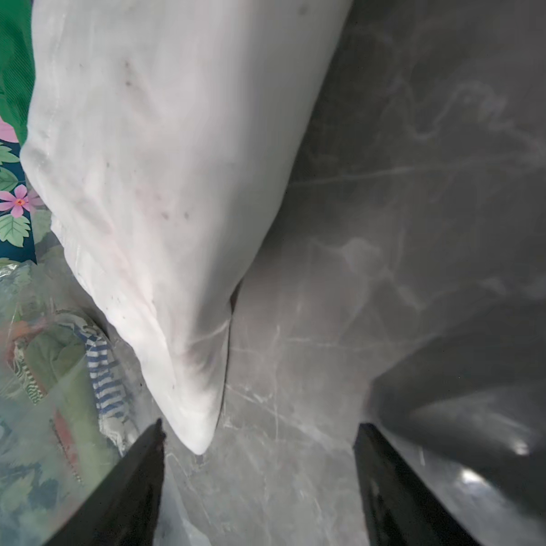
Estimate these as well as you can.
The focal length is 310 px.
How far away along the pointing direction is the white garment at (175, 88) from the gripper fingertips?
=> 3.5 centimetres.
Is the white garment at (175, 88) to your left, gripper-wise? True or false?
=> True.
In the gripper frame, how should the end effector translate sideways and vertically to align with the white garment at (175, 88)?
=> Left: 2.1 centimetres / up: 9.2 centimetres.
